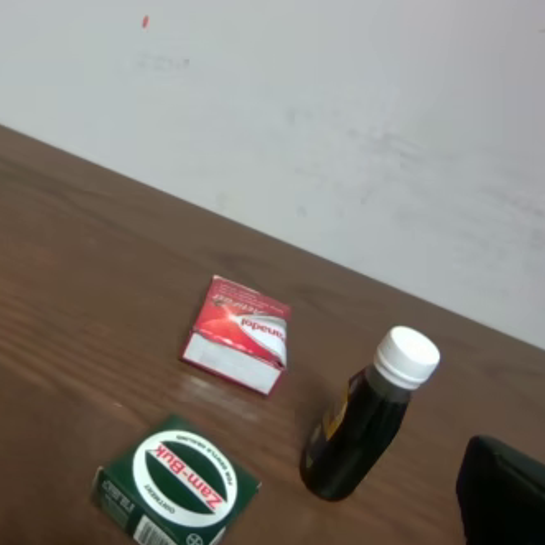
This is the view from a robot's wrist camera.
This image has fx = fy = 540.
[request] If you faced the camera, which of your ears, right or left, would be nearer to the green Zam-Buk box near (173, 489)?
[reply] right
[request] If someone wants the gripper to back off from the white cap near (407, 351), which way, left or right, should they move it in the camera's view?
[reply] left
